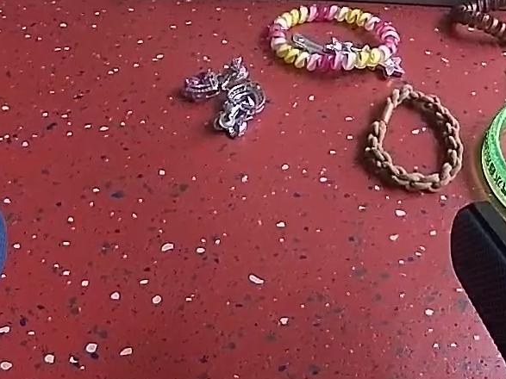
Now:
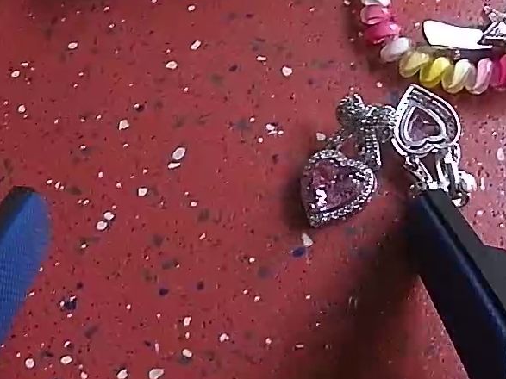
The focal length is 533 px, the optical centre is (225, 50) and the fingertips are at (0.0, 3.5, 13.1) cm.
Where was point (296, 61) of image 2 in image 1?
[230, 40]
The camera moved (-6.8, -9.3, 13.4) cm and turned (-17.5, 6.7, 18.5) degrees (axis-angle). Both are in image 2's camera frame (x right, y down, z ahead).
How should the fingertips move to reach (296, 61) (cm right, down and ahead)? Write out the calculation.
Match in image 1: (230, 40)
Lens distortion: small
Corrected for the turn = (230, 40) rotated by (17.5, -6.7, -18.5) degrees = (136, -118)
Shift in y = -118 - 61 = -179 px
Pixels from centre = -118 - 50 = -168 px
Depth = (focal length * move down - pixels from centre * move ahead) / shift = (533 * (-9.3) - (-168) * 13.4) / (-179) = (-4956.9 - (-2251.2)) / (-179) = -2705.7 / (-179) = 15.1 cm
Right of the camera = (x - centre x) * depth / focal length = (296 - 225) * 15.1 / 533 = 2.0 cm
Down from the camera = (y - centre y) * depth / focal length = (61 - 50) * 15.1 / 533 = 0.3 cm
Offset = (right, down, depth) - fingertips = (2.0, 0.3, 15.1) - (0.0, 3.5, 13.1) = (2.0, -3.2, 2.0) cm
Would the fingertips close on that exact spot? no
